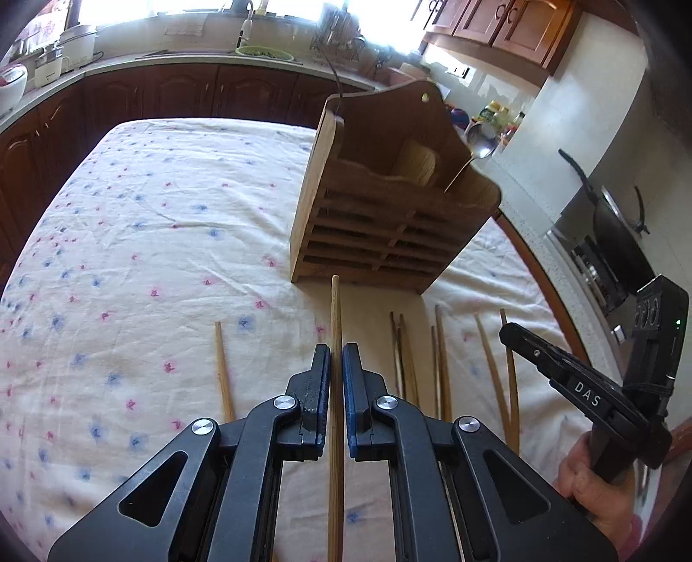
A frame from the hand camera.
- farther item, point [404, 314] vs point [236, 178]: Point [236, 178].
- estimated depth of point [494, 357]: 9.9 in.
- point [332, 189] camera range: 6.3 in.
